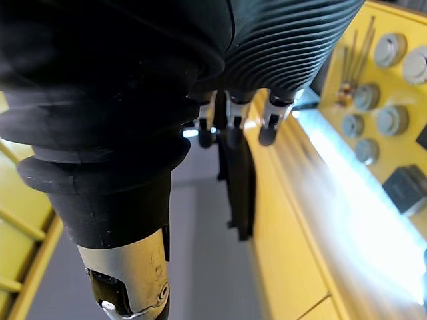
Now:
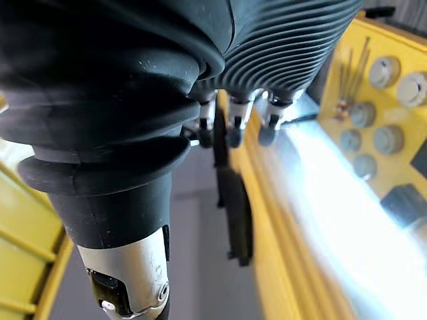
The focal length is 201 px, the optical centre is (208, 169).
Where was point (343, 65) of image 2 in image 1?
[347, 47]
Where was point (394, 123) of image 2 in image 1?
[399, 103]
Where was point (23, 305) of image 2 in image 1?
[7, 282]
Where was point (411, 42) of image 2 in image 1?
[417, 17]
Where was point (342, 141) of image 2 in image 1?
[344, 127]
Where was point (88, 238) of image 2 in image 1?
on the gripper
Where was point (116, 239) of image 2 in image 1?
on the gripper
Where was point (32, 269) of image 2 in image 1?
[20, 246]
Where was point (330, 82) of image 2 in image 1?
[333, 66]
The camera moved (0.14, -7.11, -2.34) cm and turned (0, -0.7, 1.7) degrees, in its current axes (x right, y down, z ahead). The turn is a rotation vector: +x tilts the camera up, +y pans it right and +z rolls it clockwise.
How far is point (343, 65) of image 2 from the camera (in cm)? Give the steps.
Same point in image 1: (347, 47)
Lens distortion: small
With the camera's turn undone = (347, 47) rotated by (0, 0.7, -1.7) degrees = (347, 42)
Shift in y = 42 - 65 = -23 px
Pixels from centre = 42 - 169 = -127 px
Depth = (focal length * move down - pixels from centre * move ahead) / shift = (201 * (-7.11) - (-127) * (-2.34)) / (-23) = (-1429.11 - 297.18) / (-23) = -1726.29 / (-23) = 75.1 cm
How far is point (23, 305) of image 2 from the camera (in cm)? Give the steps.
Same point in image 1: (7, 282)
Lens distortion: too large to triangulate
Depth: about 59.8 cm
